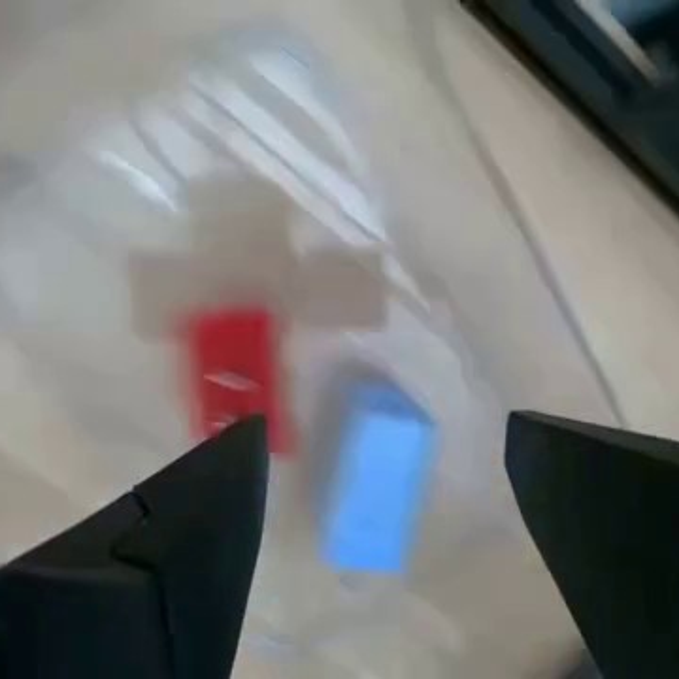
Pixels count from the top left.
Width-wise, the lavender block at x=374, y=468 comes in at 3 cm.
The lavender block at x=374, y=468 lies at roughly 20 cm from the camera.
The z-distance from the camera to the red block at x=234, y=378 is 18 cm.
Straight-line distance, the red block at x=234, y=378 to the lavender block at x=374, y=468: 6 cm.
